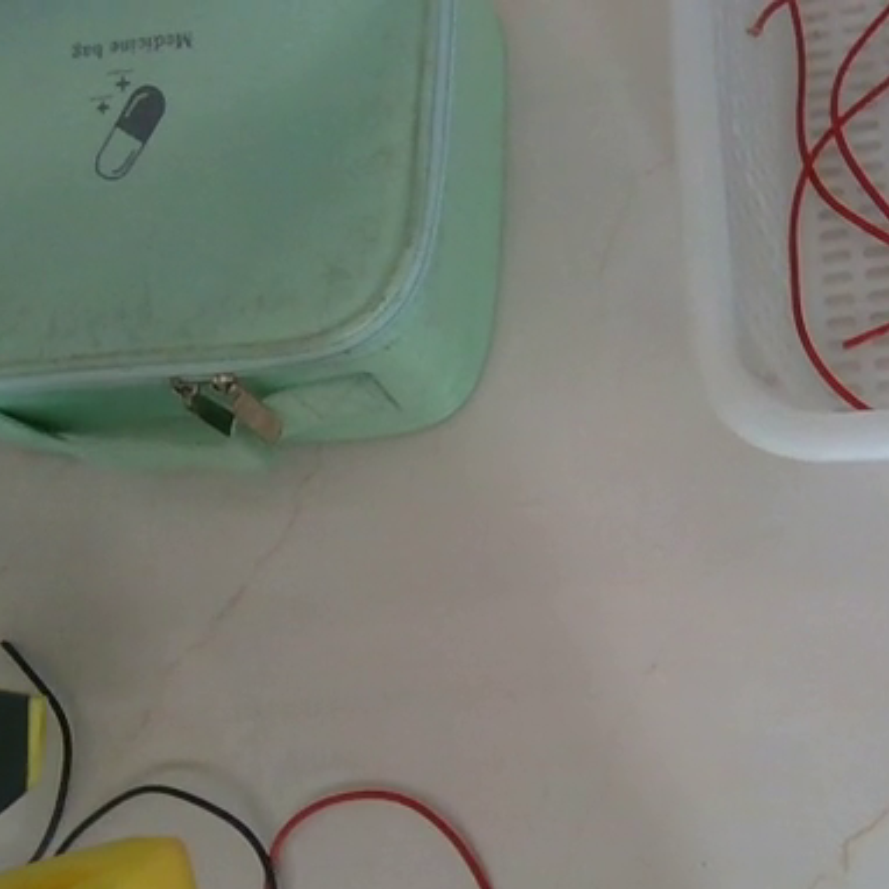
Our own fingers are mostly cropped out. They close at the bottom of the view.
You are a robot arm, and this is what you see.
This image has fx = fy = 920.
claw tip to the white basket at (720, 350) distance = 0.19 metres
